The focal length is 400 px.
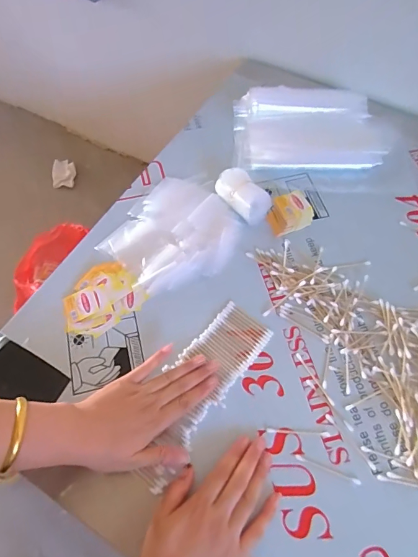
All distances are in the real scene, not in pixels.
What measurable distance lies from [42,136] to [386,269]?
4.269ft

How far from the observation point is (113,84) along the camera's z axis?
52.81 inches

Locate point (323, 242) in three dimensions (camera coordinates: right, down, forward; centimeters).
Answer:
(16.8, -5.3, 58.0)

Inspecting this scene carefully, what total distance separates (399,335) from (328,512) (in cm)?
22.4

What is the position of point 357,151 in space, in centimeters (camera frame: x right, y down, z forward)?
(24.7, -21.2, 65.8)

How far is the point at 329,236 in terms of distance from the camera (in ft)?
1.929

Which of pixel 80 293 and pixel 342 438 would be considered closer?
pixel 342 438

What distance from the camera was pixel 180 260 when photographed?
54.4cm

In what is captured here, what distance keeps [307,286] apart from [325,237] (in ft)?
0.320

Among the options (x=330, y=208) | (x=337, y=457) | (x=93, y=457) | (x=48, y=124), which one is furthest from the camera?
(x=48, y=124)

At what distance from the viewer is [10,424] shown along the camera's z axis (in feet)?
1.117

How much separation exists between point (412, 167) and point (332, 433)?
1.508 feet

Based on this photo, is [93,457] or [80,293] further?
[80,293]

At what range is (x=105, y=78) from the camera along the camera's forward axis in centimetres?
131.1

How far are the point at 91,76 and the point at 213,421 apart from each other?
1259mm

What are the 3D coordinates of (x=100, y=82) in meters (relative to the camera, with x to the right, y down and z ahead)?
(-0.364, -0.659, 1.329)

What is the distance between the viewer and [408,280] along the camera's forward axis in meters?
0.547

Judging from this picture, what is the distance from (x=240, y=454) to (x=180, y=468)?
6.8 cm

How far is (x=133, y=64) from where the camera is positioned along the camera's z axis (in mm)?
1235

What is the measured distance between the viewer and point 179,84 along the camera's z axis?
130.7 centimetres

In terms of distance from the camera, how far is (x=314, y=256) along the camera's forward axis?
57.0 cm

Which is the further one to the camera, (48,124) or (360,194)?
(48,124)

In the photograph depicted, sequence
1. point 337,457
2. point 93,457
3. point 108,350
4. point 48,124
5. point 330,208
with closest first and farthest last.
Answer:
point 93,457, point 337,457, point 108,350, point 330,208, point 48,124
